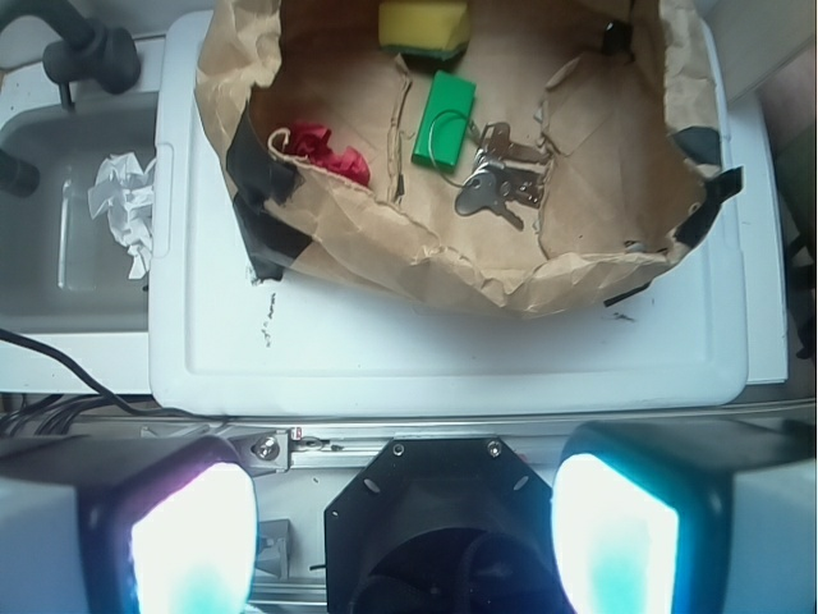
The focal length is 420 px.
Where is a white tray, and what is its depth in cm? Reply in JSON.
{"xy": [384, 346], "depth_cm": 28.4}
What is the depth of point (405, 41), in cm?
26.7
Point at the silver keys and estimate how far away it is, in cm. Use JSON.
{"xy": [492, 179], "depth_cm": 28.5}
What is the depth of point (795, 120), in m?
0.28
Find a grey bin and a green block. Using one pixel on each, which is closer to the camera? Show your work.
Grey bin: at (76, 219), depth ≈ 33.5 cm
Green block: at (444, 120), depth ≈ 27.6 cm
Compare the depths: 27.6 < 33.5
Answer: green block
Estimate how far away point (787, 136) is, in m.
0.29
